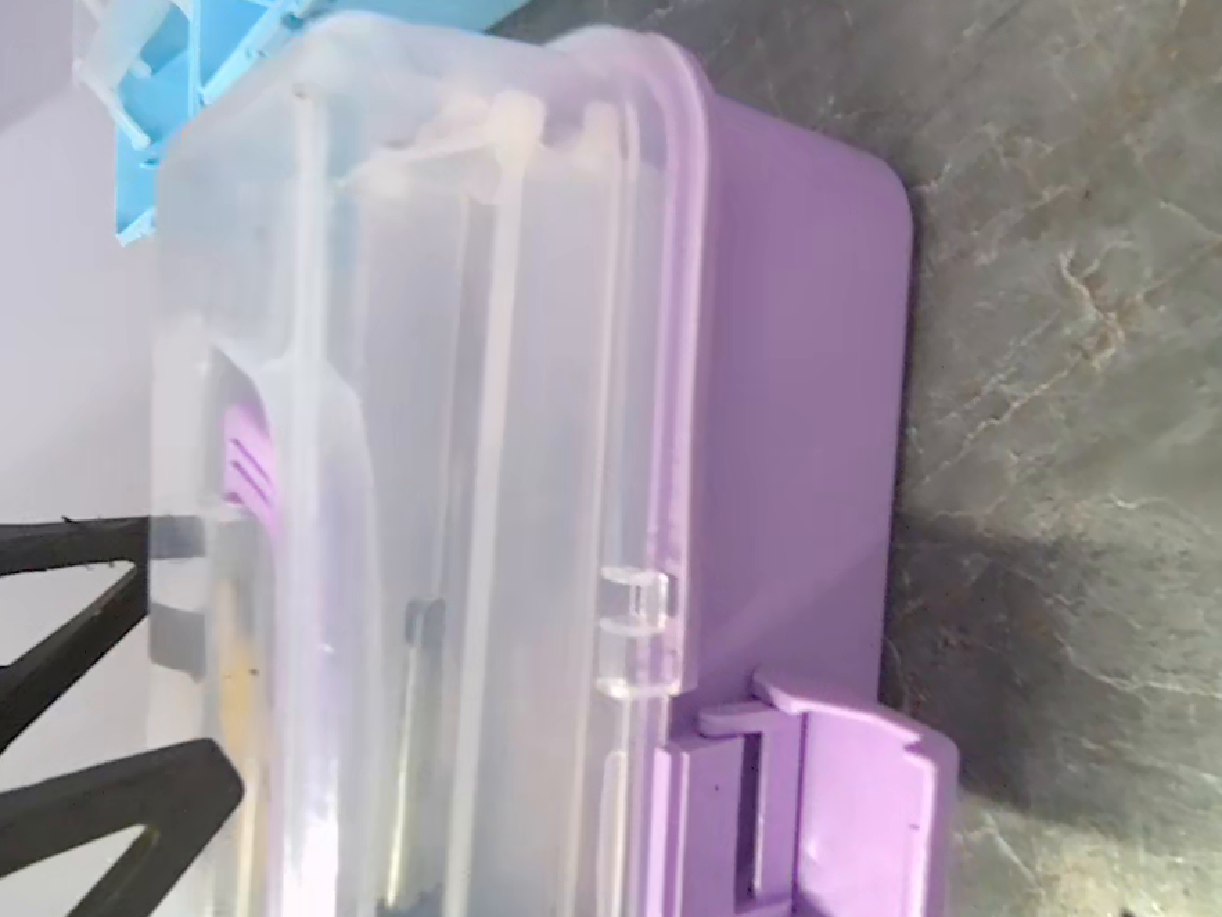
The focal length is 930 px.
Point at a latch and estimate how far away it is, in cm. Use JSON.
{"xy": [802, 795], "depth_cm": 17.9}
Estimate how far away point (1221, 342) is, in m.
0.161
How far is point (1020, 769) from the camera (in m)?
0.192
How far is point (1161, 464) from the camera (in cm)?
16.9
